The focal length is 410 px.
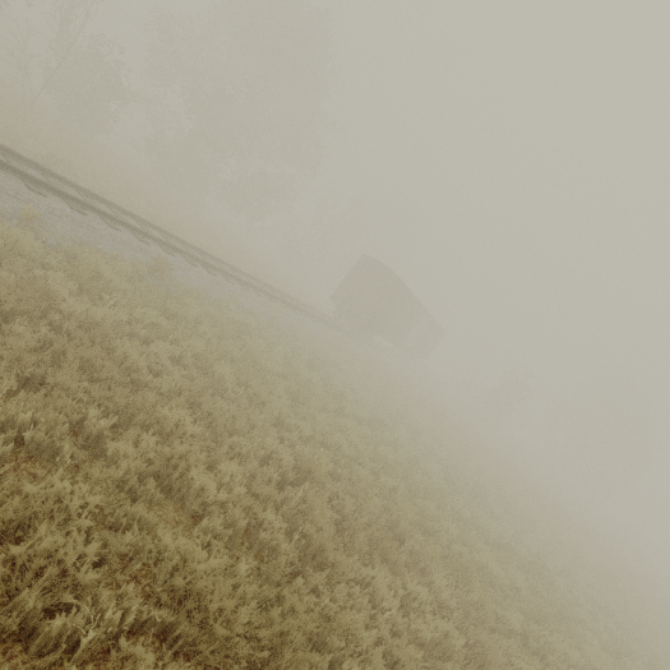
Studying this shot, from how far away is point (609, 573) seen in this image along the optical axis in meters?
17.6

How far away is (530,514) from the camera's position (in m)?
17.2

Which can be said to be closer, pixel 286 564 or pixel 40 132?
pixel 286 564

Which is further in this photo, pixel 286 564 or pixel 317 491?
pixel 317 491

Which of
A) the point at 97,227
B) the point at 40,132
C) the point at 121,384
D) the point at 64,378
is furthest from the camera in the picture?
the point at 40,132

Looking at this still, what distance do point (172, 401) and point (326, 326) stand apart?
688 inches

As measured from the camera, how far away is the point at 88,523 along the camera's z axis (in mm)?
3526

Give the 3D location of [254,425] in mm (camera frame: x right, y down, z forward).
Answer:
(-1540, 1731, 7829)

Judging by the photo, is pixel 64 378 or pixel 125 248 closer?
pixel 64 378

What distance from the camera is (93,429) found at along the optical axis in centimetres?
478

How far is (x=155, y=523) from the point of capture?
14.8 feet

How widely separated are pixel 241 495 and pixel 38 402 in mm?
2678

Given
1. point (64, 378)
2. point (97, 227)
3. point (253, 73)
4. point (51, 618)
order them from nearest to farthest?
point (51, 618) < point (64, 378) < point (97, 227) < point (253, 73)

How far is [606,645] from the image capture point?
10.3 metres

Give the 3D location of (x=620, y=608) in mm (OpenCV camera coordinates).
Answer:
(10319, 9850, 14937)

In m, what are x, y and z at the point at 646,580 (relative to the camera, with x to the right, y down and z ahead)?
(17.66, 13.88, 23.46)

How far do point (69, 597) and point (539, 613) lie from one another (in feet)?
30.2

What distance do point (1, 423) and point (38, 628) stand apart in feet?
6.94

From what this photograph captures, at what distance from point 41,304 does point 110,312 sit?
1.30 metres

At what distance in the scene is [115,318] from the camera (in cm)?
709

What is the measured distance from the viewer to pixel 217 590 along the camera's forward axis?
3584 millimetres

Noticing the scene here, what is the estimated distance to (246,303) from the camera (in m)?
15.3

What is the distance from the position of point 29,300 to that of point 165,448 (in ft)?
9.87
